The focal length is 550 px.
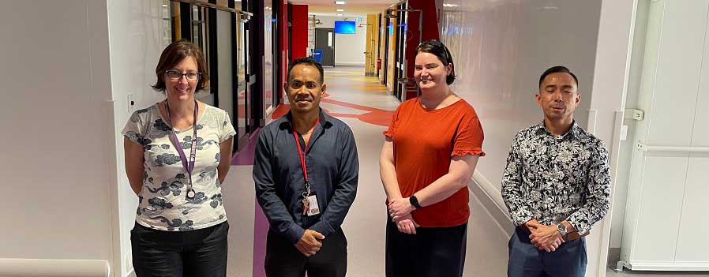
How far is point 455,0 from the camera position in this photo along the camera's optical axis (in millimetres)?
7734

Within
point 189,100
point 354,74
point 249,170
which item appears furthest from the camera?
point 354,74

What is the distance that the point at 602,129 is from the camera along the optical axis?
133 inches

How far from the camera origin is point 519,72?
4.62 meters

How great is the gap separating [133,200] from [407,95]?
9.91 meters

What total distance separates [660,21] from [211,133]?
3.03 meters

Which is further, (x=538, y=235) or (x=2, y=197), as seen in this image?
(x=2, y=197)

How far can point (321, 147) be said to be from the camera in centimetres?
226

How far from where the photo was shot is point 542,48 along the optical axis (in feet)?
13.4

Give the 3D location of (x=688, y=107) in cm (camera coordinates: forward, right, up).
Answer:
(377, 229, 21)

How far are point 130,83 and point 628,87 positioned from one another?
342 centimetres

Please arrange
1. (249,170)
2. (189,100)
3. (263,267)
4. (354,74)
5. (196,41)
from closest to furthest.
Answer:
(189,100) < (263,267) < (196,41) < (249,170) < (354,74)

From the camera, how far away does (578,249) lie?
2.40 metres

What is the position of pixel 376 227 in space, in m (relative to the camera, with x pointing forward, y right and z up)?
(4.94, 0.20, -0.80)

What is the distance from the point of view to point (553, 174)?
2.33m

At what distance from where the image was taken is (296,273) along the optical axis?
229 cm

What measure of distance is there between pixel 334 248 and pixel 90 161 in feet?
6.42

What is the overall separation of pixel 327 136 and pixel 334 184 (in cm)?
21

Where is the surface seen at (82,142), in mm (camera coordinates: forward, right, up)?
(3424, -1694, -25)

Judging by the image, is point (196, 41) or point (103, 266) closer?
point (103, 266)

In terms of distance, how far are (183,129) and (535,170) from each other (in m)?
1.50

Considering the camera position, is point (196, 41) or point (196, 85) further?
point (196, 41)

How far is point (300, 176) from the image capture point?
7.36 feet
